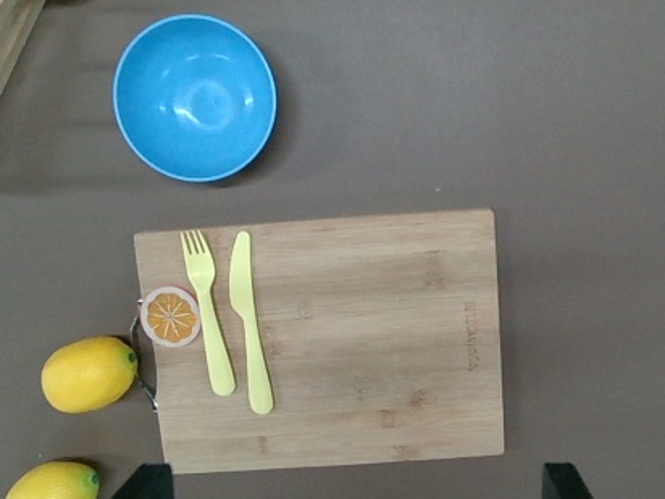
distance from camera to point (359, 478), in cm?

That's 62.2 cm.

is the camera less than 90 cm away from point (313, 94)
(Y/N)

Y

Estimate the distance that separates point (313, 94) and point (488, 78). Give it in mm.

The distance is about 158 mm.

